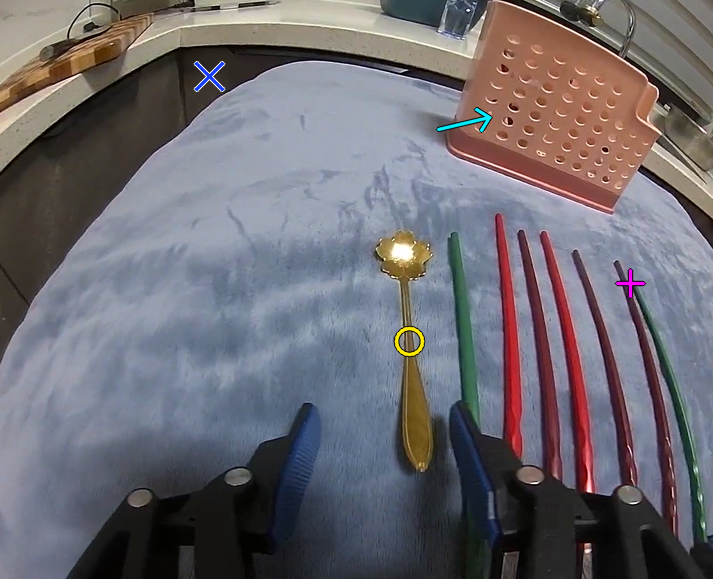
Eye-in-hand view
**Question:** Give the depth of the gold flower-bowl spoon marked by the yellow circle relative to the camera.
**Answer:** approx. 14.8 centimetres

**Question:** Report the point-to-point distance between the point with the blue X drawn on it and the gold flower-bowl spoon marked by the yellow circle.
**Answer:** approx. 58.6 centimetres

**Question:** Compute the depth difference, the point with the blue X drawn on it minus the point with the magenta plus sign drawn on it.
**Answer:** approx. 27.9 centimetres

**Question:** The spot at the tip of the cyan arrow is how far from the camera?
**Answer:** approx. 24.4 centimetres

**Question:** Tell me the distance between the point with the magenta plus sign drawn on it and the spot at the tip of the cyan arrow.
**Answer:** approx. 17.1 centimetres

